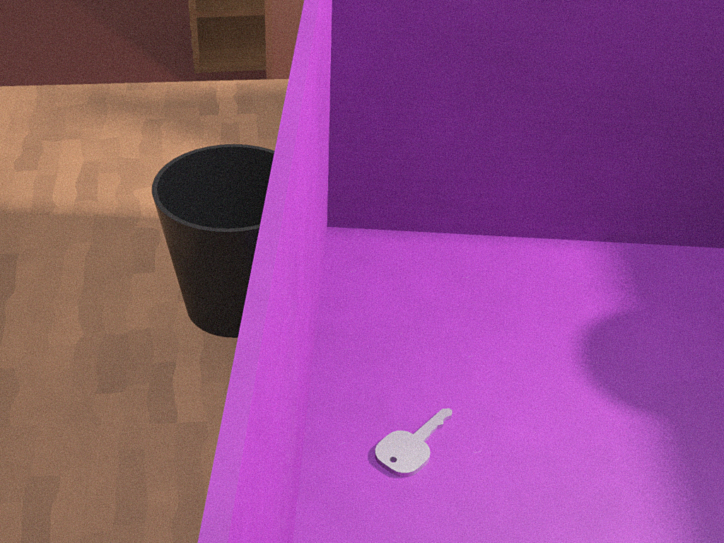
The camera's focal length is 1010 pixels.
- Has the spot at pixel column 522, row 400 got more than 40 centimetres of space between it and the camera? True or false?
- true
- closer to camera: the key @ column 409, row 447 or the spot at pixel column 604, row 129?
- The key @ column 409, row 447 is closest.
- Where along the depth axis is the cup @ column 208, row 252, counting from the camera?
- It's 56.1 centimetres away.
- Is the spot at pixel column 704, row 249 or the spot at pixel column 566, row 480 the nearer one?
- The spot at pixel column 566, row 480, I think.
